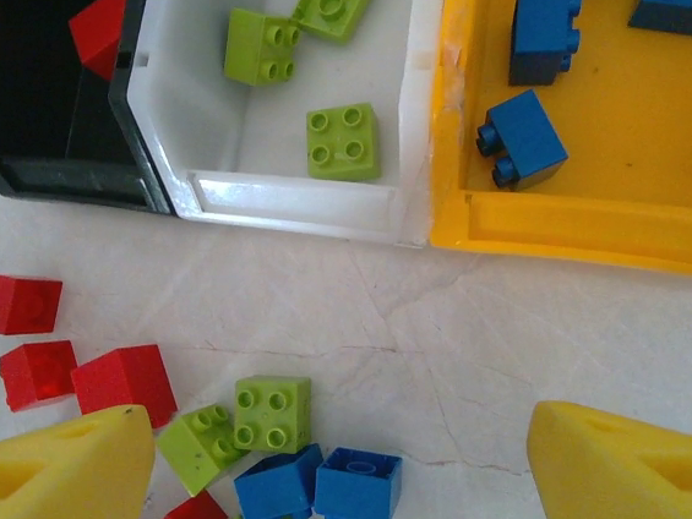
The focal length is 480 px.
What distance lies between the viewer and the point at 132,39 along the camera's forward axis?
19.1 centimetres

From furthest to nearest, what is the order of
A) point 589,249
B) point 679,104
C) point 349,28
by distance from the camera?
1. point 349,28
2. point 679,104
3. point 589,249

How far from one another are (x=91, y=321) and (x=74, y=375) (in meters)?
0.046

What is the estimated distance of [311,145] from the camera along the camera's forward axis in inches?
8.94

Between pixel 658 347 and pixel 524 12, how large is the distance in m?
0.148

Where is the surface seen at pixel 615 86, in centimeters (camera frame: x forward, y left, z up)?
(21.1, -11.8, 7.6)

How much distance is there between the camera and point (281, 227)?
0.218m

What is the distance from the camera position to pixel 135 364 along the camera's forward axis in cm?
24.2

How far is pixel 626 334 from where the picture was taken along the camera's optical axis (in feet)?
0.675

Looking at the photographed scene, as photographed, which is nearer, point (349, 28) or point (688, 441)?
point (688, 441)

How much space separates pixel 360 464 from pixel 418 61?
0.169 metres

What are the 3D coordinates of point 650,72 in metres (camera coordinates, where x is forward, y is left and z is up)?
(0.208, -0.132, 0.081)

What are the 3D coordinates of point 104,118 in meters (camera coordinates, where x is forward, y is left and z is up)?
(0.285, 0.147, 0.086)

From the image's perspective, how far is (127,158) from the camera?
276mm

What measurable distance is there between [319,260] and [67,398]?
0.566 ft

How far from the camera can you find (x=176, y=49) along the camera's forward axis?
0.194 m

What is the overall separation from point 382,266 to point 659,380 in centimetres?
12.5

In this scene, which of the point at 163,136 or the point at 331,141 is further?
the point at 331,141

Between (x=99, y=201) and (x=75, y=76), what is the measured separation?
0.102 m

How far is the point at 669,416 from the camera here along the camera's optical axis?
19.9 cm

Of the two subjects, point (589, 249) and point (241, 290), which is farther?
point (241, 290)

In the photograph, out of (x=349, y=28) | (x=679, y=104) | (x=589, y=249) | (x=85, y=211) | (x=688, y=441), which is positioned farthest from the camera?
(x=85, y=211)

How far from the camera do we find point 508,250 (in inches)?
7.42
